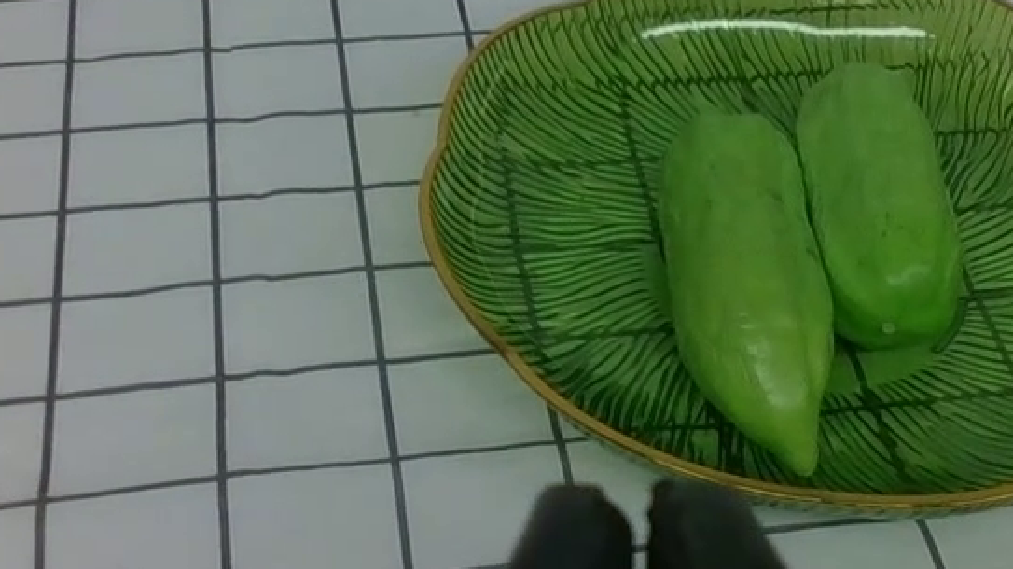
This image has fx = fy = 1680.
the pointed cucumber located at 745,275 distance from viewpoint - 47.6 cm
gripper opening for the pointed cucumber located at 745,275 - 4.5 cm
